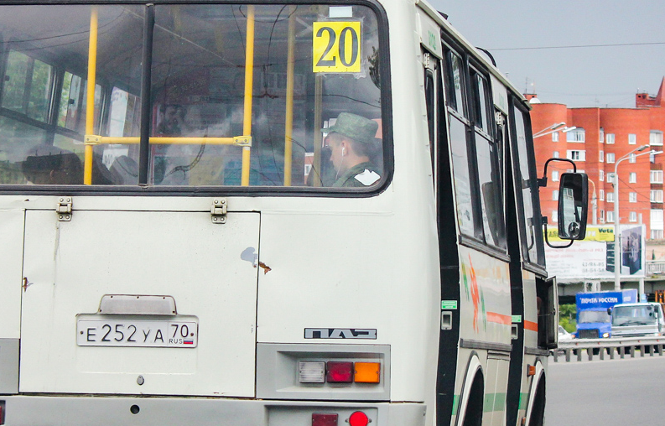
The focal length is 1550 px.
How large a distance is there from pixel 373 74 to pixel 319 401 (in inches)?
54.7

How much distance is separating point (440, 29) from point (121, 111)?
1637 mm

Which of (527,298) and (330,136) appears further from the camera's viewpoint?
(527,298)

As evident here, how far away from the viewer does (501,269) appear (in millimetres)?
8380

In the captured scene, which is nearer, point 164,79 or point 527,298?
point 164,79

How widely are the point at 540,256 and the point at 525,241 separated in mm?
828

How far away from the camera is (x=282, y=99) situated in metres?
6.41

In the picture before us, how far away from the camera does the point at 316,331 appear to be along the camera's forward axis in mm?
6131

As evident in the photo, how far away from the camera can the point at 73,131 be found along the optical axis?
6.49 meters

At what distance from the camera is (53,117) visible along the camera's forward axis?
651 cm

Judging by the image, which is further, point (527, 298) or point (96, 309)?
point (527, 298)

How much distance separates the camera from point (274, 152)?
6367mm

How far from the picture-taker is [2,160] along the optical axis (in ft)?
21.3

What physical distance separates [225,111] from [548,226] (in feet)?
16.3

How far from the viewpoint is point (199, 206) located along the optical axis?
20.6 feet

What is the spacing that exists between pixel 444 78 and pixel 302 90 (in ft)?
3.29

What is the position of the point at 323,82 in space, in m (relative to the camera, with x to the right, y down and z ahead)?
(-0.04, -0.54, 6.44)

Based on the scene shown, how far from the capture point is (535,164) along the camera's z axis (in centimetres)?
1084

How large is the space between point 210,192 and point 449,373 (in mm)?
1386

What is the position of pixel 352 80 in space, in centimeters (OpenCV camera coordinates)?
(8, -55, 646)

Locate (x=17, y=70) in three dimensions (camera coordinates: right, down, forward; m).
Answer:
(-1.35, -0.61, 6.57)
